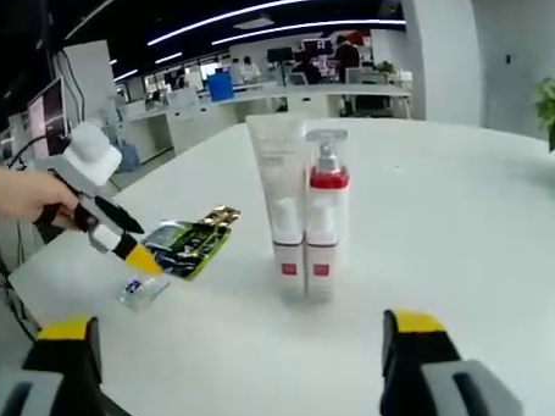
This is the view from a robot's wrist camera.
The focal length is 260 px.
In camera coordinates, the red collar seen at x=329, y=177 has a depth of 23 centimeters.
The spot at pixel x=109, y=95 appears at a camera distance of 350 centimeters.
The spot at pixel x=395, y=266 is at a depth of 29 centimeters.
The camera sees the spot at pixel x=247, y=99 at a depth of 256 centimeters.
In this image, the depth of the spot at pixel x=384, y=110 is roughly 265 centimeters.
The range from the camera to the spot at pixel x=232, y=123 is 287 centimeters.
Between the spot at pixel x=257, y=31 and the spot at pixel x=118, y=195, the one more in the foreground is the spot at pixel x=118, y=195.
